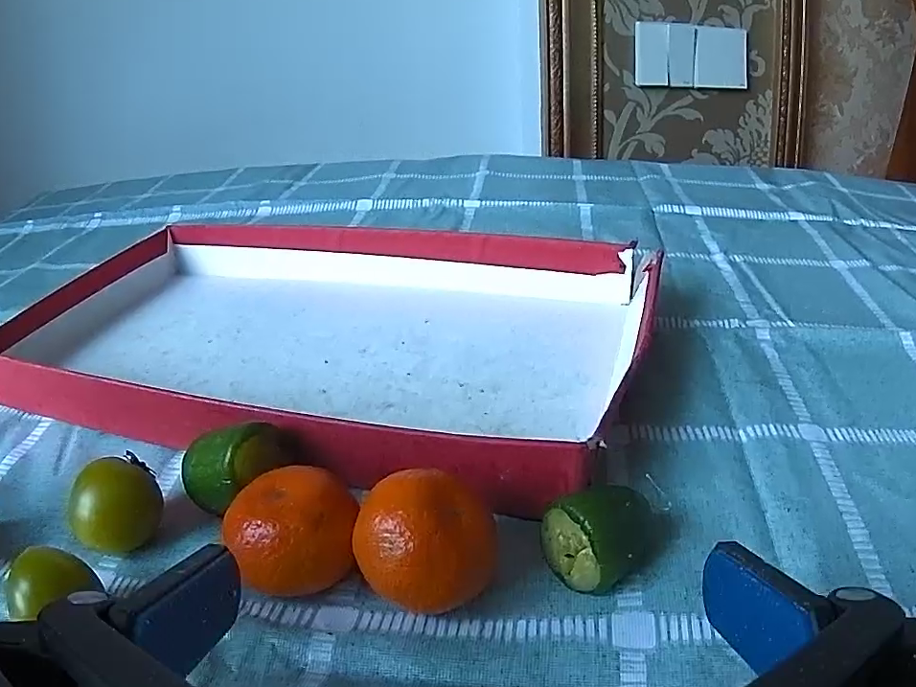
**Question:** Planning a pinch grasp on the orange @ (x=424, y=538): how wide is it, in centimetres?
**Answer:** About 4.1 centimetres, judging by the image.

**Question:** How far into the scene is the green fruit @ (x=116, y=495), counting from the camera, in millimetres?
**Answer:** Close to 218 millimetres.

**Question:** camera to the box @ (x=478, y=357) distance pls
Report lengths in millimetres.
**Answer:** Close to 337 millimetres.

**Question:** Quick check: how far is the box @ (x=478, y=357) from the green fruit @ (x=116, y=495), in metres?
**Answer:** Somewhere around 0.177 metres.

